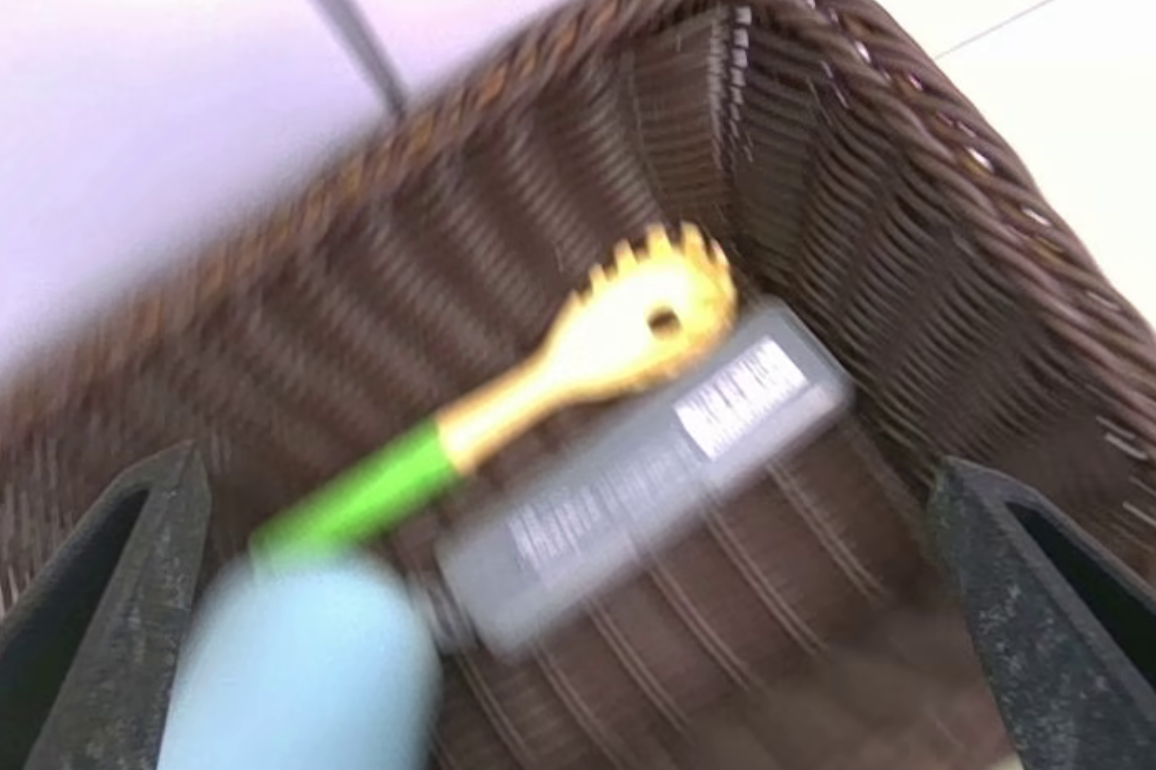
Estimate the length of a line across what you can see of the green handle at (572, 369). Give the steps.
True size ≈ 14.4 cm
Opposite edges: (355, 543), (722, 251)
Size in the image = √((722 - 355)² + (543 - 251)²) = 469 px
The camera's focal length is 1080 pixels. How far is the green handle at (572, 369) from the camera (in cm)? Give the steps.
Depth = focal length × true size / size in the image = 1080 × 14.4 / 469 = 33.2 cm
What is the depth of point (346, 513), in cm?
33.8
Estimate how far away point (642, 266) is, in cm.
32.3
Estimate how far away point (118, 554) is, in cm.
10.3
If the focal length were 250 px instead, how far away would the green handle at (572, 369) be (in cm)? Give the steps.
Depth = focal length × true size / size in the image = 250 × 14.4 / 469 = 7.7 cm
